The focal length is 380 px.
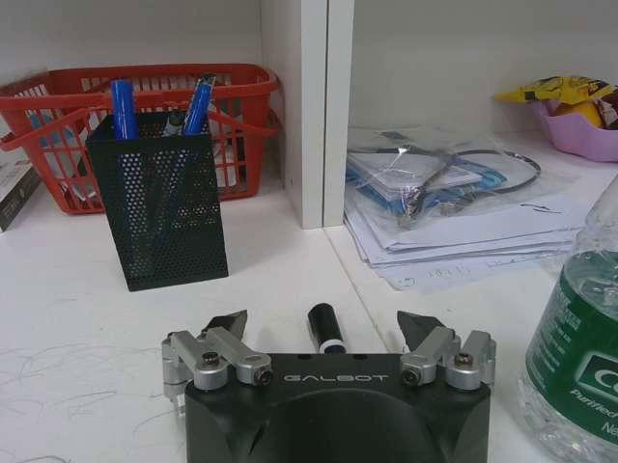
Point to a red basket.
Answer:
(145,91)

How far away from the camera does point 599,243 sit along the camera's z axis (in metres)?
0.14

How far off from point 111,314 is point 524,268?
0.997 ft

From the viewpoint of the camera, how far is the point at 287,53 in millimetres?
323

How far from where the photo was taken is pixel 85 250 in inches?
12.50

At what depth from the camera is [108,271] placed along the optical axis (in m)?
0.29

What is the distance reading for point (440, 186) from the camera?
0.35 meters

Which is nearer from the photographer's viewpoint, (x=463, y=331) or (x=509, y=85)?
(x=463, y=331)

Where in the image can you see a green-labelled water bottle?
(577, 357)

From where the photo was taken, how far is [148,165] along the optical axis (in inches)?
9.02

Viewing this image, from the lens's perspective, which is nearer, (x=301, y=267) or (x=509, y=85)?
(x=301, y=267)

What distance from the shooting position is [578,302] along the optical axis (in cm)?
14.2

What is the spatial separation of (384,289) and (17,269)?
0.28m

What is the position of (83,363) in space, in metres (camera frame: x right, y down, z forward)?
(-0.127, 0.074, 0.216)

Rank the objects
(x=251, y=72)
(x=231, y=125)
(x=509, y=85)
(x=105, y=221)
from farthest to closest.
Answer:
(x=509, y=85), (x=251, y=72), (x=105, y=221), (x=231, y=125)

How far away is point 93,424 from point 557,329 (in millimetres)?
217

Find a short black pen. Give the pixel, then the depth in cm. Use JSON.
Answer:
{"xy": [325, 333], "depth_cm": 21.3}

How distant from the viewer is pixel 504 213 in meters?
0.34

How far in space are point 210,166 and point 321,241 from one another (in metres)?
0.12

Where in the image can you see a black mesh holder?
(159, 203)

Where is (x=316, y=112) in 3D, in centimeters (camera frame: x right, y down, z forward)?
(0.9, -9.5, 29.3)
